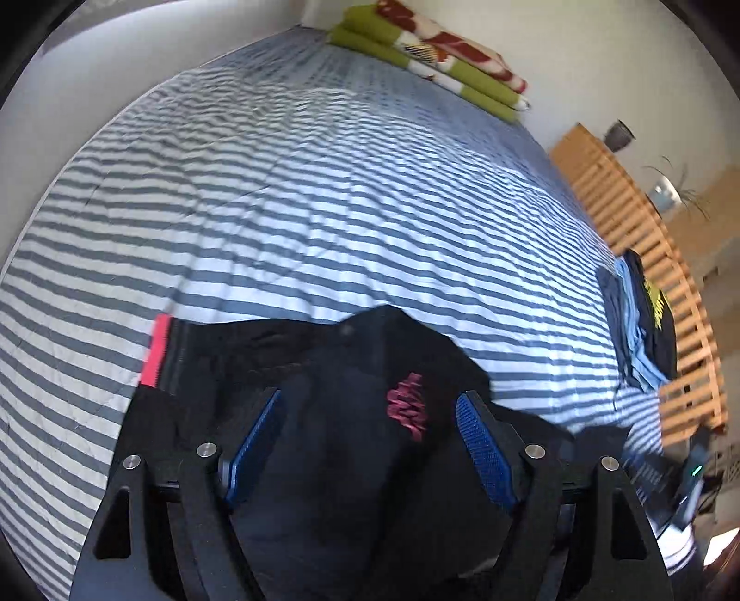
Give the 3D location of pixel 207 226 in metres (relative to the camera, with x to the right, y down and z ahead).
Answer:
(-0.159, -0.082, 0.231)

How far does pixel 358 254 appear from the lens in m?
0.282

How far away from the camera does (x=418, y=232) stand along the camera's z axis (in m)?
0.333

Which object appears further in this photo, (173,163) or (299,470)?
(173,163)

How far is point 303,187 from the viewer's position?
0.300 meters

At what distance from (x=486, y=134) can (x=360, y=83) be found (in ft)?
1.390

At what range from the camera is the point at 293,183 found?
297 mm

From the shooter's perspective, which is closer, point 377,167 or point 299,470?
point 299,470

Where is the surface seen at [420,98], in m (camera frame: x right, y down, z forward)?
(0.139, -0.641, 0.669)

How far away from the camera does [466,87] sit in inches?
34.80

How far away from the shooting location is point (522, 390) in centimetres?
27.9

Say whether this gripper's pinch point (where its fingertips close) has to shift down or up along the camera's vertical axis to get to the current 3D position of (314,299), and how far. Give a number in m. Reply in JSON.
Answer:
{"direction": "up", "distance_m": 0.046}

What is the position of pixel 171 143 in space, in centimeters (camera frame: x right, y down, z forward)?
(-27.1, -22.7, 25.8)

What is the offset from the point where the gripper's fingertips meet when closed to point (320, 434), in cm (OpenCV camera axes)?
(-3.6, 4.8, 4.8)

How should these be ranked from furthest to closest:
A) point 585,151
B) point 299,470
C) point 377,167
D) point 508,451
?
point 585,151, point 377,167, point 299,470, point 508,451

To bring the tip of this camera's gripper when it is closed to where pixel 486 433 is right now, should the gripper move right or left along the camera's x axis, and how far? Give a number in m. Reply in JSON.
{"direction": "right", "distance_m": 0.037}

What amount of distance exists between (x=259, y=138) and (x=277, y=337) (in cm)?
29.4

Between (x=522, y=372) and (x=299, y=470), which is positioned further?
(x=522, y=372)

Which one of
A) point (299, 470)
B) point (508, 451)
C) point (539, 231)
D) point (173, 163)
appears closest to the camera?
point (508, 451)

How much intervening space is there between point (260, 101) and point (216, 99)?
0.273ft

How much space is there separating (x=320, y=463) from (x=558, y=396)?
303 millimetres

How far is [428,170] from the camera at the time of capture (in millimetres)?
422

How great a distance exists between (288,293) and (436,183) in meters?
0.308

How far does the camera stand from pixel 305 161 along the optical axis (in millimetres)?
324

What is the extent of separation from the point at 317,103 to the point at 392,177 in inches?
9.76

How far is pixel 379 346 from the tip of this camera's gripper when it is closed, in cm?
9.9

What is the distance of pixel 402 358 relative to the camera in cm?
23.1
